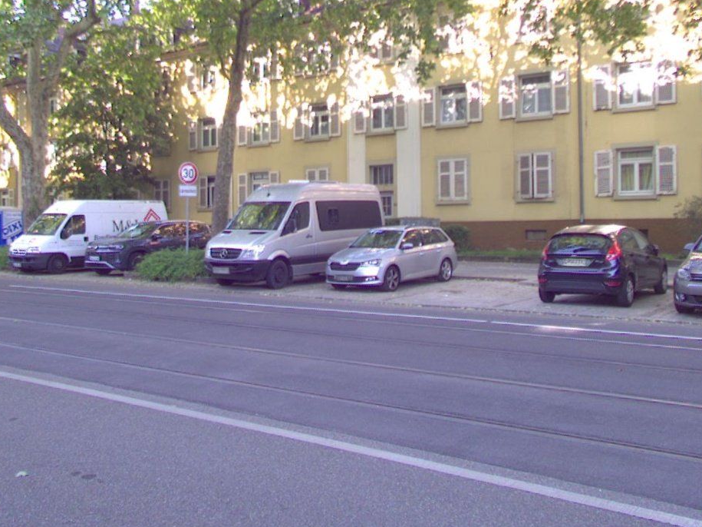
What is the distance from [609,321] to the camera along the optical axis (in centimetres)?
1267

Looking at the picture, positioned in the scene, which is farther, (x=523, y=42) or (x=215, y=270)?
(x=523, y=42)

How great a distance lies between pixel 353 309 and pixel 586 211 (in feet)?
53.3

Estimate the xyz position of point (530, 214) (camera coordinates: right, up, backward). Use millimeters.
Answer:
(6569, 1782, -28725)

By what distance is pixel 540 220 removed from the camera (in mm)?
28492

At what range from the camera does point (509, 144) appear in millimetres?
29014

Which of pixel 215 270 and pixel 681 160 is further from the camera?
pixel 681 160

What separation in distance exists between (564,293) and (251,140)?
78.7 ft

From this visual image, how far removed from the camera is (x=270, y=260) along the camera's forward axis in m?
18.1

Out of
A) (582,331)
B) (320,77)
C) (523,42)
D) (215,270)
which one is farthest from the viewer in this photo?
(320,77)

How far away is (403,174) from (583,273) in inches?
694

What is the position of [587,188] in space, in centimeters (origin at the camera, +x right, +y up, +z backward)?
(827, 258, -2745)

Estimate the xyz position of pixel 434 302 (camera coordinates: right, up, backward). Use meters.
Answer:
(1.70, -0.76, -16.04)

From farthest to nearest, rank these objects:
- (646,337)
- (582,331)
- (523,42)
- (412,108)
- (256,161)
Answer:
1. (256,161)
2. (412,108)
3. (523,42)
4. (582,331)
5. (646,337)

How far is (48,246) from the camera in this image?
927 inches

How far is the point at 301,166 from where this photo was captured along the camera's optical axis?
3467 cm

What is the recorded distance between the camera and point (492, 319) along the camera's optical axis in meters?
12.4

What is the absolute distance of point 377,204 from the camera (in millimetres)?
21849

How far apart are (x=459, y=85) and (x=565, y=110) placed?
438 centimetres

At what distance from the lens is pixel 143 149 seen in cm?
3728

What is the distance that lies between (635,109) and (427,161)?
806 centimetres

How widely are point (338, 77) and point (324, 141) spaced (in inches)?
111

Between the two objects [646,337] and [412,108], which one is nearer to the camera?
[646,337]
